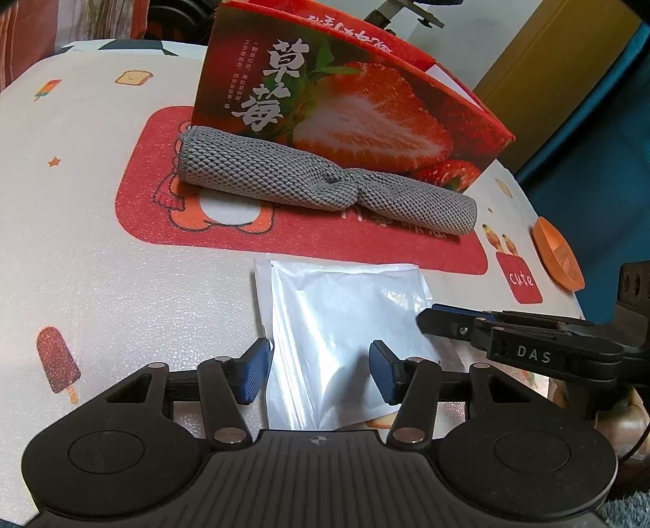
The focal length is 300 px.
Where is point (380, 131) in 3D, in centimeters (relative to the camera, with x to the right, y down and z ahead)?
(5.5, -12.9, 24.9)

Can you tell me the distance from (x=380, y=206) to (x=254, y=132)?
12.8 cm

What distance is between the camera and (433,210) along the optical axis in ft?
0.894

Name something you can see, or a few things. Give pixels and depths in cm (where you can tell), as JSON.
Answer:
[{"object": "red strawberry box", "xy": [345, 102], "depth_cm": 22.1}, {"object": "red mat", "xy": [284, 240], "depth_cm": 21.8}, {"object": "orange dish", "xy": [557, 260]}, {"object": "rolled grey mesh cloth", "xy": [325, 183]}, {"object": "silver foil pouch", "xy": [341, 309], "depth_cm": 19.8}]

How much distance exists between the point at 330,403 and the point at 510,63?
2.776 ft

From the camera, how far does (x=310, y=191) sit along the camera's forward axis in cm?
22.2

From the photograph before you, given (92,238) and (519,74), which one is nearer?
(92,238)

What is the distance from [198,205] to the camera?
0.662 feet

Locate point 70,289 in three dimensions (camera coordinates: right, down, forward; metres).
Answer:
(-0.145, 0.009, 0.133)

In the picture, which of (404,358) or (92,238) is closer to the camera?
(92,238)

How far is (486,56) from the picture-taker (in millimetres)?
582

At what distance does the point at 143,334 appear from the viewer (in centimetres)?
14.3

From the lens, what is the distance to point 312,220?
0.240m

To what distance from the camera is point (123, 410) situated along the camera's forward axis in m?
0.060

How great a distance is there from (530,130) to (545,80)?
18.3 cm

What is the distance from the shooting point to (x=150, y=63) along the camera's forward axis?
11.08 inches

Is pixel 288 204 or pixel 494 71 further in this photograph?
pixel 494 71

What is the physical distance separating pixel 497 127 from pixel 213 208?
27.8cm
